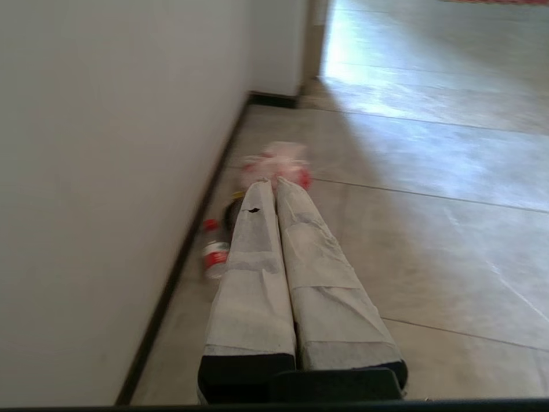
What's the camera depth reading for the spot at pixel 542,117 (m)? About 1.38m.
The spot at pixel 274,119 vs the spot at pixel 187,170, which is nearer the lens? The spot at pixel 187,170.
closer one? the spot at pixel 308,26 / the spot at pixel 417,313 The spot at pixel 417,313.
